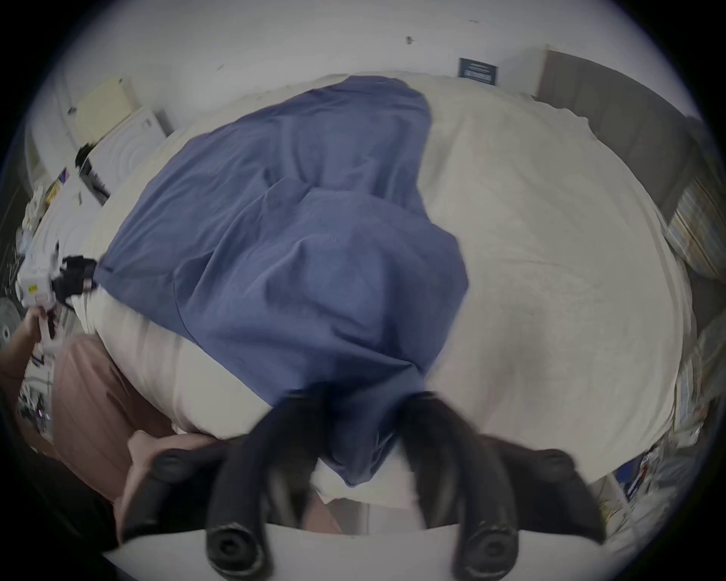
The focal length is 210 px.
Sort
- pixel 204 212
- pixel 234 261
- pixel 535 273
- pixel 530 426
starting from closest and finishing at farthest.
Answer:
pixel 530 426, pixel 535 273, pixel 234 261, pixel 204 212

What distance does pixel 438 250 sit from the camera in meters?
0.128

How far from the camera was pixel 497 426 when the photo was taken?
91 millimetres

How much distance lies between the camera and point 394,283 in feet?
0.398

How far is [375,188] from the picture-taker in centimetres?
16.4

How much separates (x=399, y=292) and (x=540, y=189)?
0.200m

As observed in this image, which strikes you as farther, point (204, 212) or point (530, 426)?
point (204, 212)

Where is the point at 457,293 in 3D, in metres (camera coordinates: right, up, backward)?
(0.058, -0.002, -0.123)

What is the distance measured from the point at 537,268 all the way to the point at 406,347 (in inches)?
4.60

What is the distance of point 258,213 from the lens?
0.162 meters

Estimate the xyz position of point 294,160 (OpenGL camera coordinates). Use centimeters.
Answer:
(-7.2, 13.7, -19.2)

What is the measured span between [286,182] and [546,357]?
0.246 meters

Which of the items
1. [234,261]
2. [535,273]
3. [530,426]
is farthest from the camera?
[234,261]

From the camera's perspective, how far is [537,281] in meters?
0.121

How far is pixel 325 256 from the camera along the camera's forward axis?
0.128 meters

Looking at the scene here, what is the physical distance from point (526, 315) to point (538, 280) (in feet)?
0.101

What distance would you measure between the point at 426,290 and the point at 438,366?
45 mm

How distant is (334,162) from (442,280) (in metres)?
0.150

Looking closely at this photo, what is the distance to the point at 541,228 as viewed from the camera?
0.455ft

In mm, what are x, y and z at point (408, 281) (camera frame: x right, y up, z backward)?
(26, 6, -122)

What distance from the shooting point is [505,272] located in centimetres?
12.8

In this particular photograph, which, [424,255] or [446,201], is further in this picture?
[446,201]

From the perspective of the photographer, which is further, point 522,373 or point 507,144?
point 507,144
